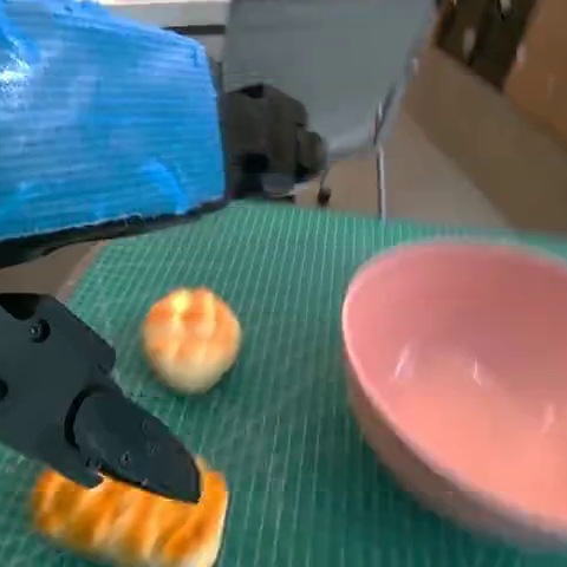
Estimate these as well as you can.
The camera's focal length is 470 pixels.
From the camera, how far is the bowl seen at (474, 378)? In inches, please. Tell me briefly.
The range from the camera to the bowl seen at (474, 378) is 13.2 inches.
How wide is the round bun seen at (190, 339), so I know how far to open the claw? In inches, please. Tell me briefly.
The round bun seen at (190, 339) is roughly 2.9 inches across.
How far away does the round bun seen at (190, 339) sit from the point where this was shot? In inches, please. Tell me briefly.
The depth of the round bun seen at (190, 339) is 13.0 inches.
